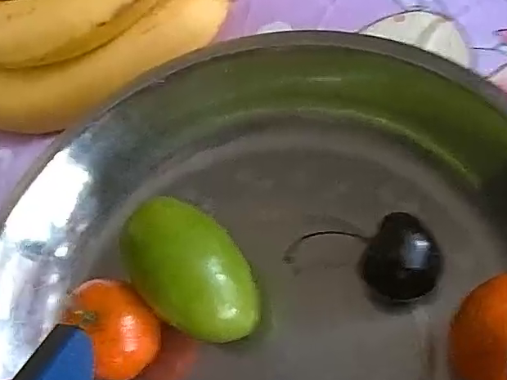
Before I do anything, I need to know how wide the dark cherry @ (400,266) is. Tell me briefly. About 0.025 m, judging by the image.
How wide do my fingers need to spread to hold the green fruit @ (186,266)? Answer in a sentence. I'd say 0.035 m.
